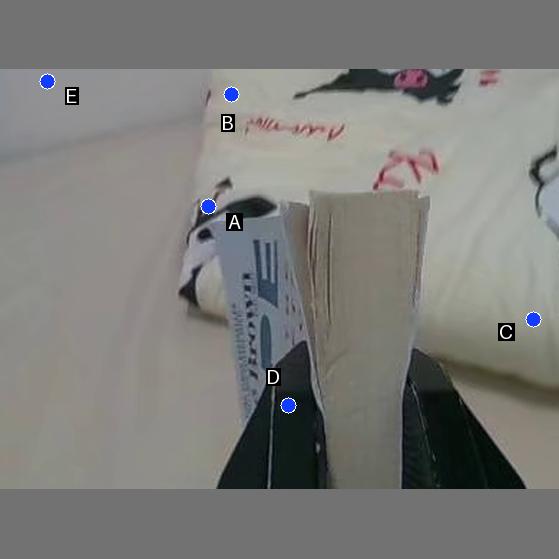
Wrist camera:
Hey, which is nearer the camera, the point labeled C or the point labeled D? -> the point labeled D
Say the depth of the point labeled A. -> 56.4 centimeters
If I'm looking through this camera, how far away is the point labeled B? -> 80.4 centimeters
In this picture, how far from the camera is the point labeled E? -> 86.8 centimeters
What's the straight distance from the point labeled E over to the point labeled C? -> 79.4 centimeters
